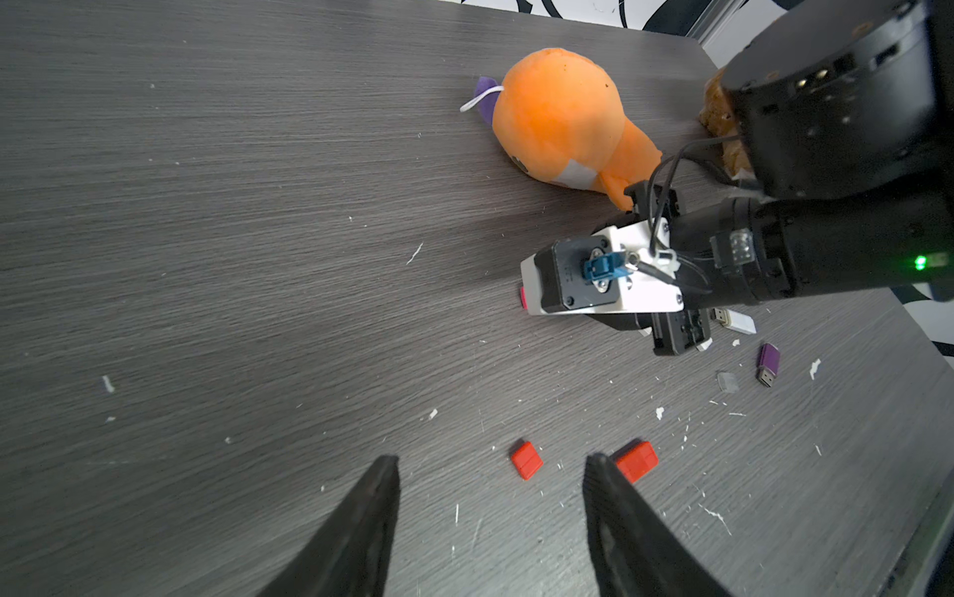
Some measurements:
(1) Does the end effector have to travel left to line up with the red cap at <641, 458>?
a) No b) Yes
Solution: a
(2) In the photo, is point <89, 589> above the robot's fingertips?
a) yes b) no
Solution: b
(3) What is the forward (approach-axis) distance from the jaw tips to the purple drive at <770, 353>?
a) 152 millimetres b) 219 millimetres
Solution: b
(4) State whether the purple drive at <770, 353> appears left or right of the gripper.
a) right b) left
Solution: a
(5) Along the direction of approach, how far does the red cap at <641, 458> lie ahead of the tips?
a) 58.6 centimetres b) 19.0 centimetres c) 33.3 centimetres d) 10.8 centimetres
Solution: d
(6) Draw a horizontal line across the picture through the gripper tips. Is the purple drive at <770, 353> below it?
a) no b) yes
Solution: a
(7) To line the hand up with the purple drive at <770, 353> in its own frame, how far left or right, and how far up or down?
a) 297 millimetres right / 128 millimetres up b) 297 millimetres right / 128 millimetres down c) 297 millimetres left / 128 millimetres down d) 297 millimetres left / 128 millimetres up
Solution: b
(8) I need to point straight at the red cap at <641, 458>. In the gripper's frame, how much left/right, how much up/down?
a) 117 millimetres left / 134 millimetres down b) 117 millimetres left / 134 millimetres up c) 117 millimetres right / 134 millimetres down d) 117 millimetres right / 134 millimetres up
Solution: c
